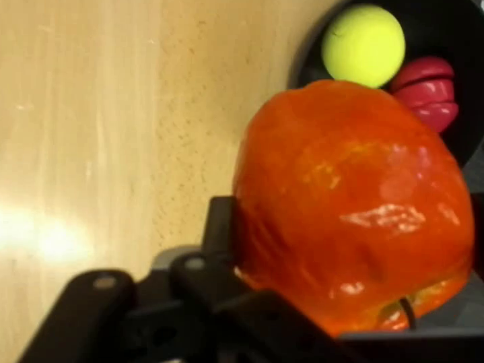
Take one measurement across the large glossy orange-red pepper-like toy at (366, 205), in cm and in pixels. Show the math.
True span ~ 6.7 cm
Edges: (238, 212), (470, 200)
Span in the image = sqrt((470 - 238)**2 + (212 - 200)**2) = 232 px
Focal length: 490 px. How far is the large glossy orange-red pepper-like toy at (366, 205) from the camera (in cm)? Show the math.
Distance = focal length * true span / span in the image = 490 * 6.7 / 232 = 14.2 cm
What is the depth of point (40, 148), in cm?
36.0
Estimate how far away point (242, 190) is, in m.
0.148
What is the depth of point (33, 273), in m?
0.397
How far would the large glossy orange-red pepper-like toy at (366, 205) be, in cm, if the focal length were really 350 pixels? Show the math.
Distance = focal length * true span / span in the image = 350 * 6.7 / 232 = 10.1 cm
